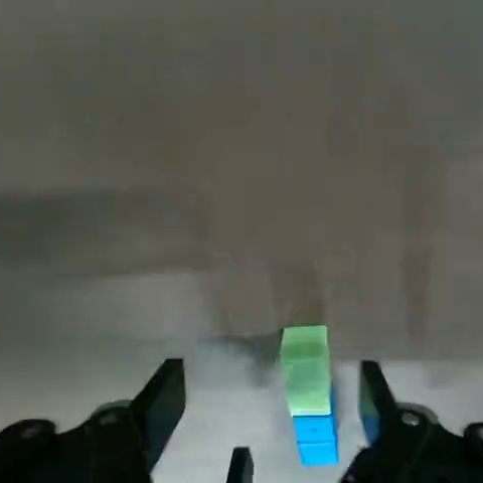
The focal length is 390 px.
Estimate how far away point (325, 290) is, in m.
0.171
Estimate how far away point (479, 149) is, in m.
0.138
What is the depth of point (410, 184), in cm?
14.6
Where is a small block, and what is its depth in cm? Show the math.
Position in the image: (314, 453)
Edge pixels: (300, 455), (337, 452)
Span in pixels = sqrt((337 - 300)^2 + (455 - 452)^2) = 37 px
Physical span ≈ 1.8 cm
Distance = focal length * physical span / span in pixels = 390 * 1.8 / 37 = 19.0 cm
